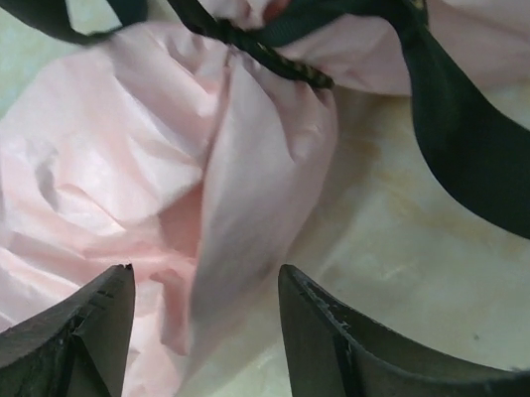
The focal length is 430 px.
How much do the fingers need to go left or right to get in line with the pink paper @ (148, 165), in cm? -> 1.8 centimeters to the left
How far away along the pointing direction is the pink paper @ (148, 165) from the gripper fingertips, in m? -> approx. 0.026 meters
